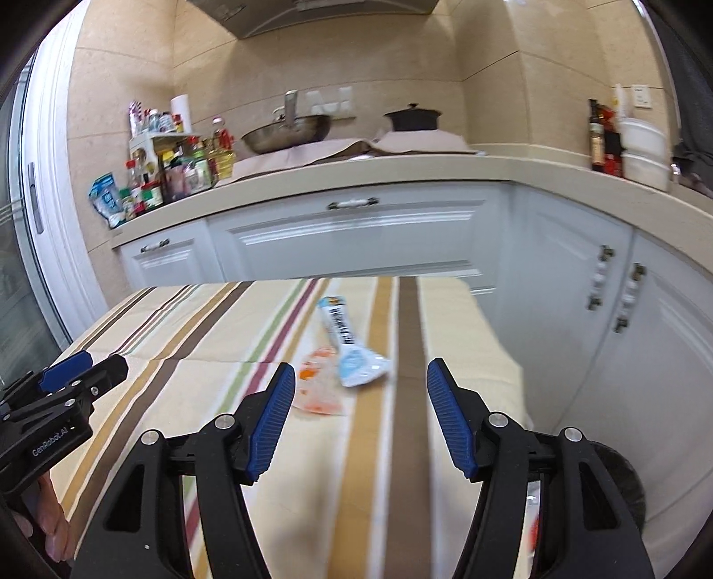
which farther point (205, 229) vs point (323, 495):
point (205, 229)
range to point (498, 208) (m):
0.61
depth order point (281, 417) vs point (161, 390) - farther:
point (161, 390)
